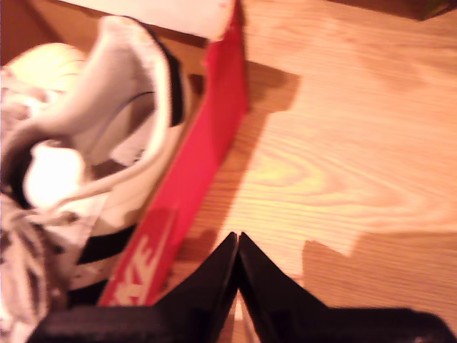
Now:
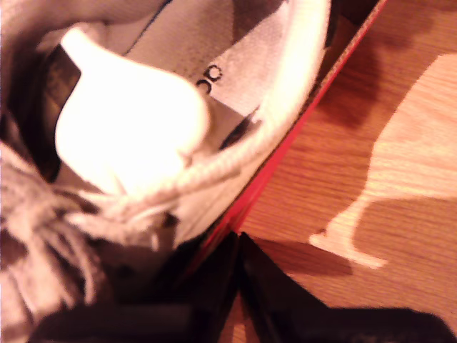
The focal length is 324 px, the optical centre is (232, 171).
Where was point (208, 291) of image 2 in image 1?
on the gripper
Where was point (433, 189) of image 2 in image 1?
[253, 196]
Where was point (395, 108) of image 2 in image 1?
[232, 147]
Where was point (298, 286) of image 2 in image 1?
on the gripper
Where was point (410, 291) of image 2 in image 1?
hidden
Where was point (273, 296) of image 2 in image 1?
on the gripper
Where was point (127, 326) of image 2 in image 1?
on the gripper
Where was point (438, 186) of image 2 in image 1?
[257, 193]
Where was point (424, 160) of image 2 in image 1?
[249, 178]
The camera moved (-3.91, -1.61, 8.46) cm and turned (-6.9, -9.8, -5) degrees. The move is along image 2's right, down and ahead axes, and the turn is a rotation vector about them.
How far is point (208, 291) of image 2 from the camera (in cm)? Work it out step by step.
Same point in image 1: it moves with the camera, so can't triangulate
Estimated depth ≈ 8.5 cm
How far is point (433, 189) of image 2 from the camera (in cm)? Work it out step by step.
Same point in image 1: (253, 196)
Lens distortion: small
With the camera's turn undone = (253, 196) rotated by (6.9, 9.8, 5) degrees = (309, 161)
Parallax in x = 309 − 433 = -124 px
Pixels from centre = 309 − 232 = 77 px
Depth = (focal length × move right − pixels from centre × move ahead) / parallax = (324 × (-3.91) − 77 × 8.46) / (-124) = (-1266.84 − 651.42) / (-124) = -1918.26 / (-124) = 15.5 cm
